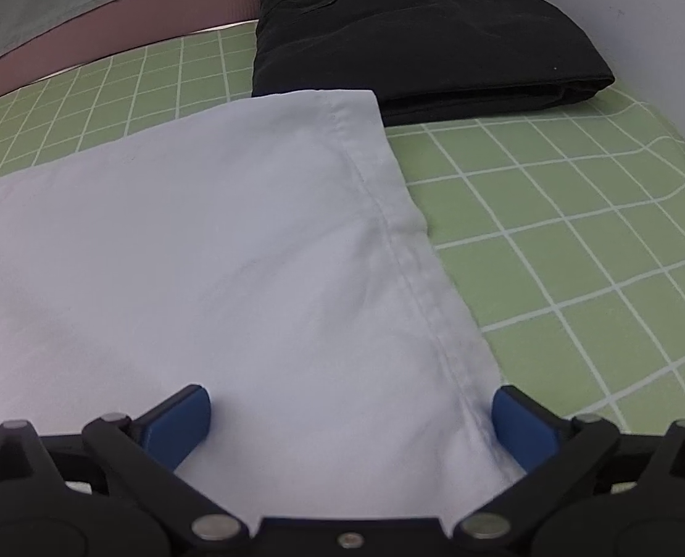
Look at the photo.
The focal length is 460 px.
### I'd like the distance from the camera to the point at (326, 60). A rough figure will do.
28 centimeters

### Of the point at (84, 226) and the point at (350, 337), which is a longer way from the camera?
the point at (84, 226)

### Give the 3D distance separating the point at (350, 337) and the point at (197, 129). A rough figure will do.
15 centimeters

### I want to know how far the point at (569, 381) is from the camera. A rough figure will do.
16 centimeters

